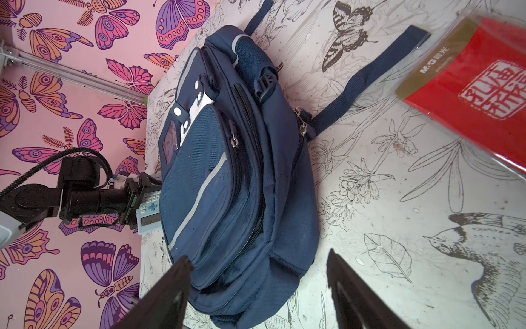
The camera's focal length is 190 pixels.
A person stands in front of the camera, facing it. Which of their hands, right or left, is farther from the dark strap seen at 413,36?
Right
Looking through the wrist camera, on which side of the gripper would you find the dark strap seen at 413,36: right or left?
Right
